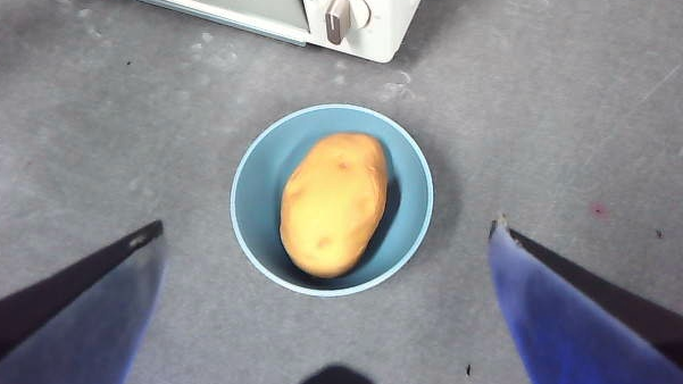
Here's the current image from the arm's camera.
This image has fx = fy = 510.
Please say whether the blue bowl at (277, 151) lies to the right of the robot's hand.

No

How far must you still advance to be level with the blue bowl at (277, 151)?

About 20.1cm

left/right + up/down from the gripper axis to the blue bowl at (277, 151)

Left 3.3cm, down 6.2cm

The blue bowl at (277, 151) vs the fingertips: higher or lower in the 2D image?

Higher

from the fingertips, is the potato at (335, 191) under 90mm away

No

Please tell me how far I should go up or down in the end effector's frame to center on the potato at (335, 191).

Down 6.8cm

